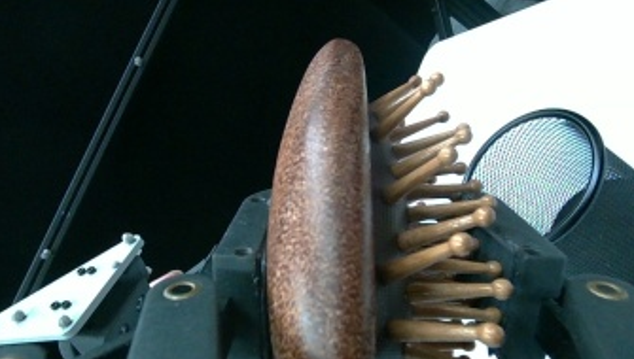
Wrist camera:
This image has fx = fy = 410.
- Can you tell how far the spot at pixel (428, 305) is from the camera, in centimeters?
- 8.3 centimeters
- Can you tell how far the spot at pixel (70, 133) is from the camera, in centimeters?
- 102.5 centimeters
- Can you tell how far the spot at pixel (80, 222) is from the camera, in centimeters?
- 106.0 centimeters
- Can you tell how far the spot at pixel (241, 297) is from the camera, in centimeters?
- 7.5 centimeters
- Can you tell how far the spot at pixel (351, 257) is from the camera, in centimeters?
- 6.1 centimeters
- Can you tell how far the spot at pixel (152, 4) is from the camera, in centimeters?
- 107.5 centimeters
